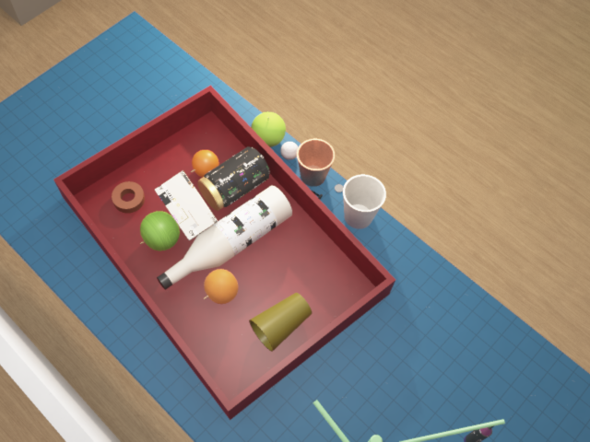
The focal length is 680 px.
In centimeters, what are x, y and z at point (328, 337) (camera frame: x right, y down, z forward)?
(6.3, 22.0, 128.3)

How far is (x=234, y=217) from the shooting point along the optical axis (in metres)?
1.350

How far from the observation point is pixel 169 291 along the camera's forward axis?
135.0 centimetres

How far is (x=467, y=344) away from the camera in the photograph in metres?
1.329

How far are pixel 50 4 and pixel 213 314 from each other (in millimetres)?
1886

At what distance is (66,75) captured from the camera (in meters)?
1.599

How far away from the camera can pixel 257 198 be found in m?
1.378

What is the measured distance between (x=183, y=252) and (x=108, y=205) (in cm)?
20.1

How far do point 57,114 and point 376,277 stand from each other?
2.686 feet

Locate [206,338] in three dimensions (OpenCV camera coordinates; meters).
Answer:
(-0.171, 0.228, 1.307)

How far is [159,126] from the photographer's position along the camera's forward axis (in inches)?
57.85

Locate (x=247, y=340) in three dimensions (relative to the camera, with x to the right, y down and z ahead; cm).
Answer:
(-9.2, 23.1, 130.9)

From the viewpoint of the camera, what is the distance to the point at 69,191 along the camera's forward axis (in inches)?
53.77

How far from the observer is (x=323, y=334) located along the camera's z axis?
49.08 inches

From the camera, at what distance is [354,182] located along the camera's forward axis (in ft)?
4.577

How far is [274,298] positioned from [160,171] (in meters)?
0.388

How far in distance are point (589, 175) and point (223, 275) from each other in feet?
5.358

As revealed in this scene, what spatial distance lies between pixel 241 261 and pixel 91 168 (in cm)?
37.5
